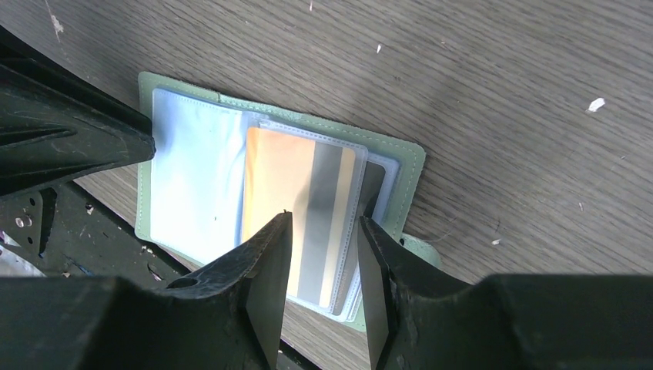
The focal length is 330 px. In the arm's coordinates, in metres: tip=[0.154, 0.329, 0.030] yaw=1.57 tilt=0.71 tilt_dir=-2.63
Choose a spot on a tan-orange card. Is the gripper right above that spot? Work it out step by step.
Tan-orange card: pixel (277, 185)
Going straight down, the gripper lands at: (329, 217)
Offset right in the picture ~ -0.027 m
Offset up in the picture ~ 0.013 m
Picture right, in the arm's axes = (cos(yaw), sin(yaw)) = (cos(1.57), sin(1.57)) = (0.001, 1.000)
Picture up, in the arm's axes = (-sin(yaw), cos(yaw)) = (-1.000, 0.001)
Move = offset right * picture right + offset up * picture up = -0.027 * (0.001, 1.000) + 0.013 * (-1.000, 0.001) = (-0.013, -0.027) m
New position = tip + move = (0.154, 0.329) + (-0.013, -0.027) = (0.141, 0.302) m
Length of the move = sqrt((-0.013)**2 + (-0.027)**2) = 0.030 m
Lined up (within 0.02 m)? 0.030 >= 0.02, so no
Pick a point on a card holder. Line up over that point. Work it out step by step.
Card holder: pixel (408, 166)
Going straight down, the gripper lands at: (329, 217)
Offset right in the picture ~ 0.034 m
Offset up in the picture ~ 0.026 m
Picture right, in the arm's axes = (cos(yaw), sin(yaw)) = (cos(1.57), sin(1.57)) = (0.001, 1.000)
Picture up, in the arm's axes = (-sin(yaw), cos(yaw)) = (-1.000, 0.001)
Move = offset right * picture right + offset up * picture up = 0.034 * (0.001, 1.000) + 0.026 * (-1.000, 0.001) = (-0.026, 0.034) m
New position = tip + move = (0.154, 0.329) + (-0.026, 0.034) = (0.128, 0.363) m
Length of the move = sqrt((-0.026)**2 + 0.034**2) = 0.043 m
Lined up before the move (within 0.02 m)? 0.043 >= 0.02, so no
